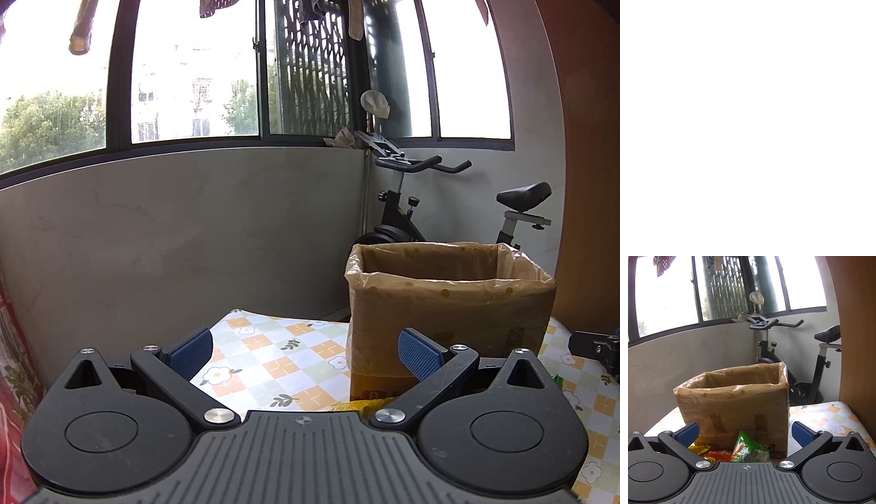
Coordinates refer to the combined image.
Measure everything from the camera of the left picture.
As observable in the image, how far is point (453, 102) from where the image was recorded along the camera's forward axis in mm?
1281

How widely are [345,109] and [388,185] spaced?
636mm

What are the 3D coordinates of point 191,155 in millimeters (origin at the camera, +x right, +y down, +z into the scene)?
(-457, -432, 1043)

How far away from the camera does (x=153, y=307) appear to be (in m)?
1.076

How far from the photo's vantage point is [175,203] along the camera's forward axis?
3.451 feet

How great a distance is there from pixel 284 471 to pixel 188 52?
1.538 m

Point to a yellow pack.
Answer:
(349, 407)

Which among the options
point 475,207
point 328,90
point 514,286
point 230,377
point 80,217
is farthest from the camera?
point 328,90

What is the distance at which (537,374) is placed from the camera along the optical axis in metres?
0.066

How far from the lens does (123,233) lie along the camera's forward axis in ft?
3.073

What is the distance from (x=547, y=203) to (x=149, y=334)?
1792 millimetres

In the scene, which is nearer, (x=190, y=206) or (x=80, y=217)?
(x=80, y=217)

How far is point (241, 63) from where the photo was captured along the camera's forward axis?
1208 millimetres

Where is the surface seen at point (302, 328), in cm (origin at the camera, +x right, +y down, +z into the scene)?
(-0.8, 15.2, 67.3)

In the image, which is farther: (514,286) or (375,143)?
(375,143)

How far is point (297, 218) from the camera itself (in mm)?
1451

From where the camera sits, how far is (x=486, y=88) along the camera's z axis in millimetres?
1099

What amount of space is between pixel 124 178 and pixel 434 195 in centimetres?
145.1

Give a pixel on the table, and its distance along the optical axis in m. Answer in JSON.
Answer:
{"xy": [271, 361], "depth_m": 0.554}
